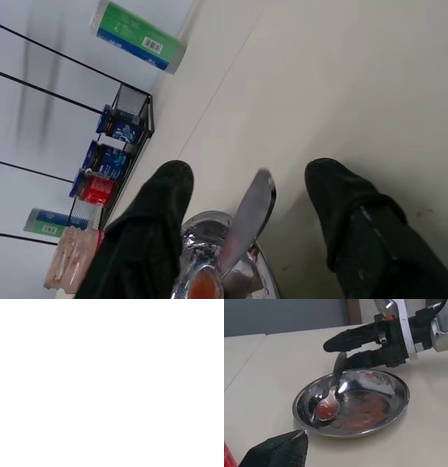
Estimate how far from the lens the slim silver spoon at x=328, y=400 is.
37.6 centimeters.
Estimate how far from the lens point x=292, y=421 is.
36.7 centimeters.
Estimate how far from the lens point x=423, y=370 is.
41.5 centimeters.
Estimate how far from the lens point x=440, y=415 is.
32.4 centimeters.
Estimate how far from the lens point x=335, y=448 is.
31.0 centimeters.
Estimate how far from the lens point x=365, y=412 is.
35.1 centimeters.
Estimate the true distance between point x=292, y=421 and the slim silver spoon at x=328, y=400.
5.0 centimeters.
How far off is point x=432, y=416 from whoever took this picture?
32.5 centimeters.
